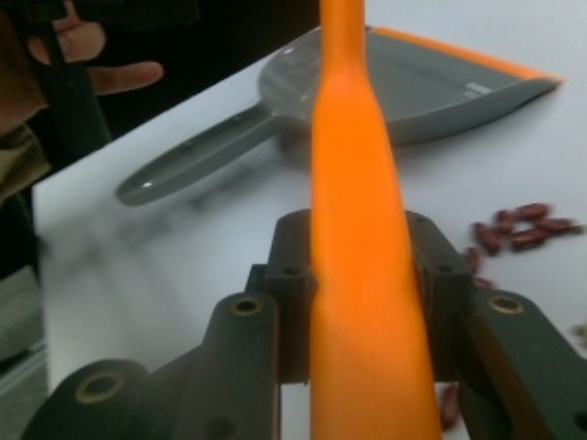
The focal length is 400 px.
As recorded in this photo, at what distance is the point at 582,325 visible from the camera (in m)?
0.14

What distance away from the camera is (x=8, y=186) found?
0.24m

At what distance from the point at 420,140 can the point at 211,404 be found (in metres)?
0.21

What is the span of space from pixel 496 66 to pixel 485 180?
103mm

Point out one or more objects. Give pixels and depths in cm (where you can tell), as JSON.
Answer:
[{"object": "hand brush", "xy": [354, 138]}, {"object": "orange lip", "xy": [468, 55], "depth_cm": 27.2}]

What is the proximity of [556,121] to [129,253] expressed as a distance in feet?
0.86

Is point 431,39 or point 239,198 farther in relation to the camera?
point 431,39

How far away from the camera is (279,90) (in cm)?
27.0

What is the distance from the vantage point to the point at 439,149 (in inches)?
8.85

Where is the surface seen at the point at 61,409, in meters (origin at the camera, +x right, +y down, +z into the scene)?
(-0.030, 0.024, 0.052)

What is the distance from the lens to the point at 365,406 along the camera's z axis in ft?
0.21

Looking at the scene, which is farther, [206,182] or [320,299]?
[206,182]

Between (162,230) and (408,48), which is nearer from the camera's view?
(162,230)

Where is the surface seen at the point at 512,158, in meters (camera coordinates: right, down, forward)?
(0.114, -0.032, 0.201)

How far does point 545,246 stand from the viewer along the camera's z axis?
162mm

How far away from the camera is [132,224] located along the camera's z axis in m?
0.28

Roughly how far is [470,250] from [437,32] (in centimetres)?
22.5

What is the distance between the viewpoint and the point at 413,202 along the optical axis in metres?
0.20
